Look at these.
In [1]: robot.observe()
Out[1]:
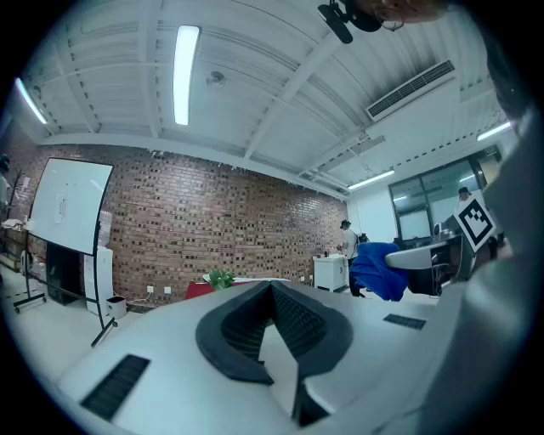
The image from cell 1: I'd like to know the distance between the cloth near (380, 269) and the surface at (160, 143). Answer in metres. 3.23
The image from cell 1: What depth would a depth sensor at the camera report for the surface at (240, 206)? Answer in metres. 2.42
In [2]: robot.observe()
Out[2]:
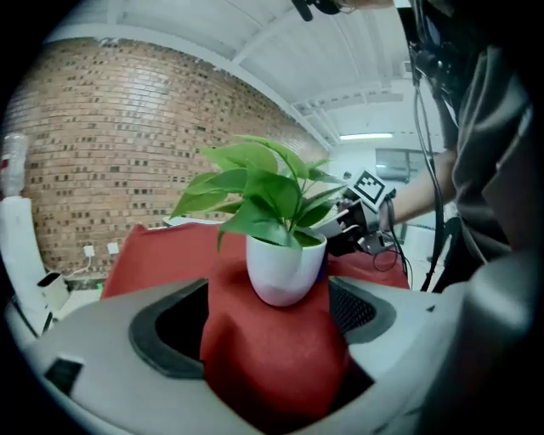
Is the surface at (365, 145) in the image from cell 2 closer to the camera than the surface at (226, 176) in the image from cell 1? no
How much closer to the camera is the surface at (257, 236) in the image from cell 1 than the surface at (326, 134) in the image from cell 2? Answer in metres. 1.22
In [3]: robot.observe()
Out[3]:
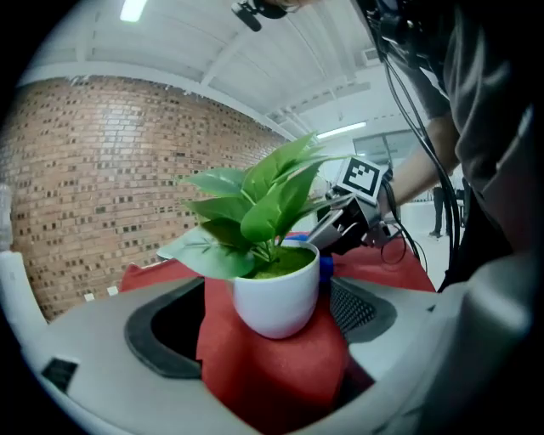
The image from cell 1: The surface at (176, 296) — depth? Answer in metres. 1.52
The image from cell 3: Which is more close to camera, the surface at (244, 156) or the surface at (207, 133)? surface at (207, 133)
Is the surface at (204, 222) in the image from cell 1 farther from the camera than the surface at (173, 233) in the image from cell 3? yes
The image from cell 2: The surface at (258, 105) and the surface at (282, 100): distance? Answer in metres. 0.78
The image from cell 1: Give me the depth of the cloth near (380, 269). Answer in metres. 0.18
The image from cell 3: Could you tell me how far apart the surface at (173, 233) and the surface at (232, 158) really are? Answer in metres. 1.30
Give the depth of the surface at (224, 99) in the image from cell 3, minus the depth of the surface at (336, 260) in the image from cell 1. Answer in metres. -1.07
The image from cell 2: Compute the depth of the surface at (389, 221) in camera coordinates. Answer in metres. 0.22
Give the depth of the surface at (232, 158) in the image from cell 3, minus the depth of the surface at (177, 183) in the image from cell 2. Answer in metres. 0.65
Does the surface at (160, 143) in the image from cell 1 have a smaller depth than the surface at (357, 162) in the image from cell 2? yes
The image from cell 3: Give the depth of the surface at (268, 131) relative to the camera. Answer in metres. 2.55
